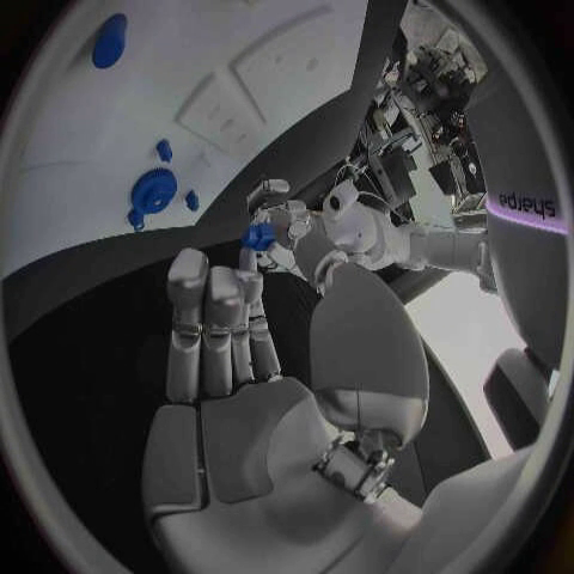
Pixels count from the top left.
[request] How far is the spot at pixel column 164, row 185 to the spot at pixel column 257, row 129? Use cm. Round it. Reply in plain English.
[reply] Straight-line distance, the spot at pixel column 164, row 185 to the spot at pixel column 257, row 129: 14 cm.
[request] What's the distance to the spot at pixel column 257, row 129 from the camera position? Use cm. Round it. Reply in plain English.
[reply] The photo places the spot at pixel column 257, row 129 at a depth of 19 cm.
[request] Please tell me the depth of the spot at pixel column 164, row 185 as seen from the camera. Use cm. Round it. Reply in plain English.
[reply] From where the picture was taken, the spot at pixel column 164, row 185 is about 15 cm away.
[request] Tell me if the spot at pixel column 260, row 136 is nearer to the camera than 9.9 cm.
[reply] no
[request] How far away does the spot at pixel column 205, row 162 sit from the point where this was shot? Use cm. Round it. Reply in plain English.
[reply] The spot at pixel column 205, row 162 appears at a camera distance of 19 cm.
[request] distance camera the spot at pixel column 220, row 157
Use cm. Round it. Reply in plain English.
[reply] The distance from the camera to the spot at pixel column 220, row 157 is 20 cm.
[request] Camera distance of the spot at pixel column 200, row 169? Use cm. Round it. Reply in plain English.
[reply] The camera sees the spot at pixel column 200, row 169 at a depth of 19 cm.
